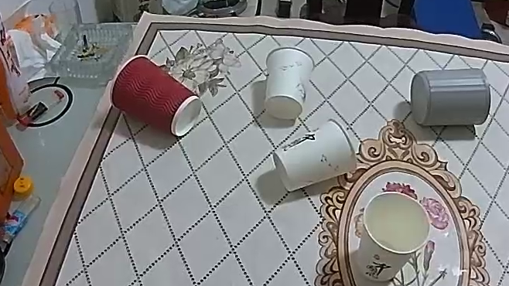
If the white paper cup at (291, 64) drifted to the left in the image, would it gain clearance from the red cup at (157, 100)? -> no
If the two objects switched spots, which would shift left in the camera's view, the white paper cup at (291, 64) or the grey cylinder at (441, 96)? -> the grey cylinder
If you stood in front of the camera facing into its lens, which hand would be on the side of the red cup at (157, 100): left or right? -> right
